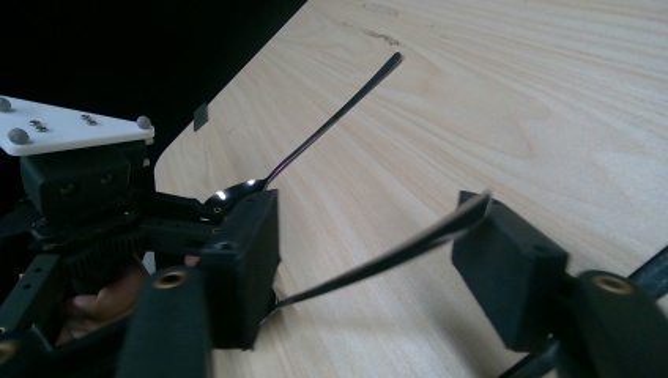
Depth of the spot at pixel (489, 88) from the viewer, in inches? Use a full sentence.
The spot at pixel (489, 88) lies at roughly 7.3 in from the camera.
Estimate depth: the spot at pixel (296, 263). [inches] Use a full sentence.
The estimated depth of the spot at pixel (296, 263) from the camera is 7.9 in.
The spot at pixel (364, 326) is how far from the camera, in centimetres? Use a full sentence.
The camera is separated from the spot at pixel (364, 326) by 15.7 cm.
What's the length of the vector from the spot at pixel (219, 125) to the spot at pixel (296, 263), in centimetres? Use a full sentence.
The spot at pixel (219, 125) and the spot at pixel (296, 263) sit about 22.3 cm from each other.
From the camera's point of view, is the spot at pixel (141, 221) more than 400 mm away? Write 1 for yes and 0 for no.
0
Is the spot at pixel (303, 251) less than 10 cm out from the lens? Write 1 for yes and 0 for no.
0
